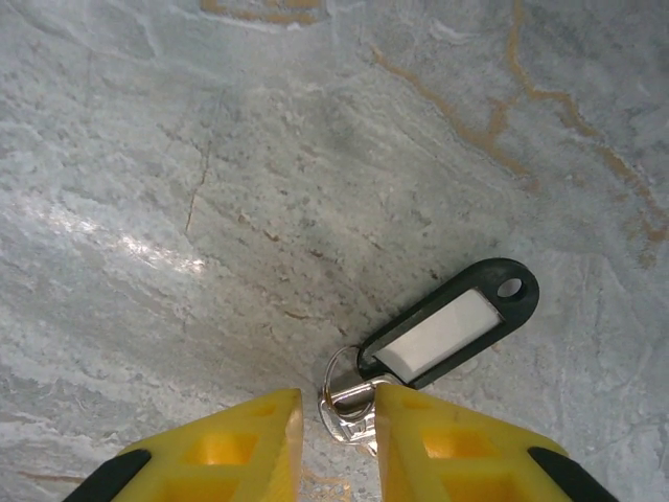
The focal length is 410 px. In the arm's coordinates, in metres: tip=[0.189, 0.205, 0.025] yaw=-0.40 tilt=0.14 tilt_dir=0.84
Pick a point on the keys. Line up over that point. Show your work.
Keys: pixel (351, 416)
Spot straight below the gripper: (337, 372)
Offset right in the image ≈ 0.003 m
Offset up in the image ≈ -0.014 m
Image right, in the arm's axes = (cos(yaw), sin(yaw)) = (cos(-0.40), sin(-0.40)) = (0.921, -0.389)
Image up, in the arm's axes = (-sin(yaw), cos(yaw)) = (0.389, 0.921)
Move = offset right · image right + offset up · image up = 0.003 · (0.921, -0.389) + (-0.014) · (0.389, 0.921) = (-0.003, -0.014) m
New position = tip + move = (0.189, 0.205) + (-0.003, -0.014) = (0.186, 0.191) m
Distance to move = √((-0.003)² + (-0.014)²) = 0.014 m
Lined up already (within 0.02 m)? 0.014 < 0.02, so yes
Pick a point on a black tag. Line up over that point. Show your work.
Black tag: pixel (447, 325)
Spot straight below the gripper: (337, 372)
Offset right in the image ≈ 0.027 m
Offset up in the image ≈ 0.014 m
Image right, in the arm's axes = (cos(yaw), sin(yaw)) = (cos(-0.40), sin(-0.40)) = (0.921, -0.389)
Image up, in the arm's axes = (-sin(yaw), cos(yaw)) = (0.389, 0.921)
Move = offset right · image right + offset up · image up = 0.027 · (0.921, -0.389) + 0.014 · (0.389, 0.921) = (0.030, 0.002) m
New position = tip + move = (0.189, 0.205) + (0.030, 0.002) = (0.219, 0.207) m
Distance to move = √(0.030² + 0.002²) = 0.030 m
Lined up already (within 0.02 m)? 0.030 ≥ 0.02, so no
